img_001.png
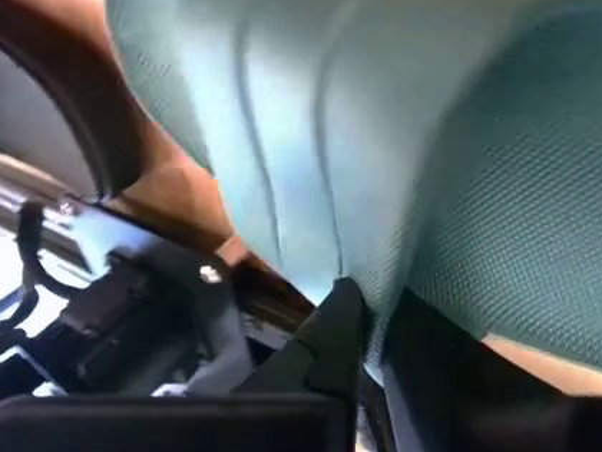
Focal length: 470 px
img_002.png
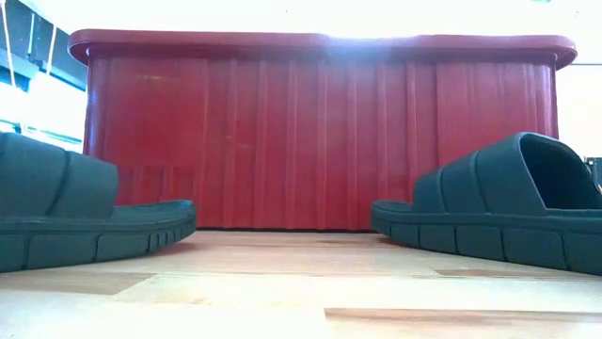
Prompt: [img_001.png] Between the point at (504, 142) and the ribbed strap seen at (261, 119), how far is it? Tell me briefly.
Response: About 2.6 in apart.

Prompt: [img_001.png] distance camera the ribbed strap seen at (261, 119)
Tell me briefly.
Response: Approximately 5.2 in.

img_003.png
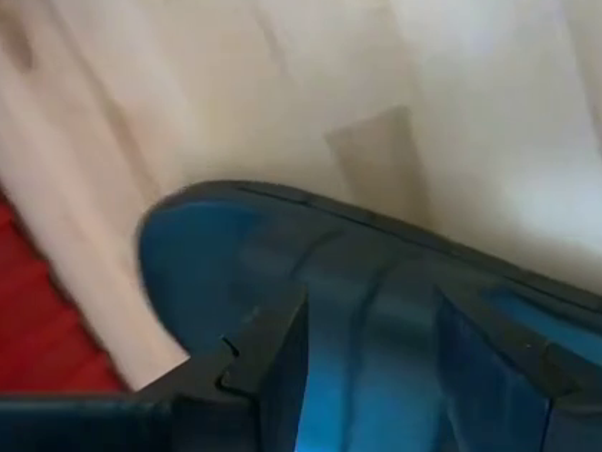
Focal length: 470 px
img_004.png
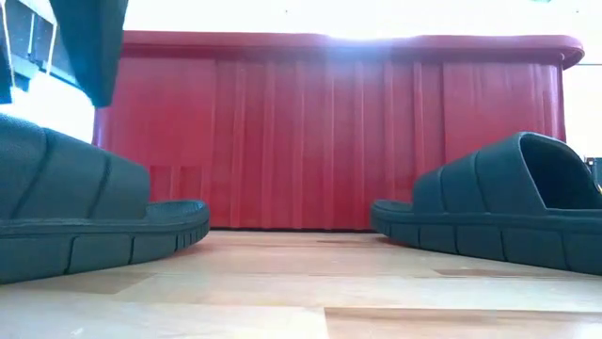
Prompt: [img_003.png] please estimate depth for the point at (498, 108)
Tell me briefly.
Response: I'd estimate 5.3 in.

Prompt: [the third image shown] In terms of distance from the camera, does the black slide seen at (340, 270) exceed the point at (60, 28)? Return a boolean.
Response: False

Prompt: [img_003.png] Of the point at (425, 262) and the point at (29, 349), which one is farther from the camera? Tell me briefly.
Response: The point at (29, 349) is the farther one.

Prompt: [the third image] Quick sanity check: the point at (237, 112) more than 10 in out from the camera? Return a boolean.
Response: False

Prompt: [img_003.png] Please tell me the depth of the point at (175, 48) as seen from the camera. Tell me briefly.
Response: Roughly 6.8 in.

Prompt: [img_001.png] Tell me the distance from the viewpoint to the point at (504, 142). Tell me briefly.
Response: Maybe 4.2 in.

